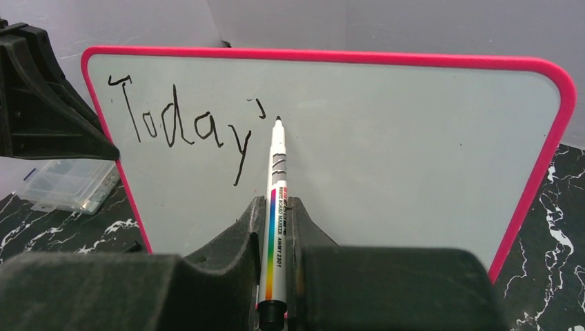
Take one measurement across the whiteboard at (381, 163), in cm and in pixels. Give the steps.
Real size ≈ 33.7 cm
Edge pixels: (121, 155), (545, 169)
Size in the image = √((545 - 121)² + (169 - 155)²) = 424 px
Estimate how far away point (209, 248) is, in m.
0.082
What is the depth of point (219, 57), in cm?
20.5
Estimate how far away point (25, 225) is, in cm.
49.1
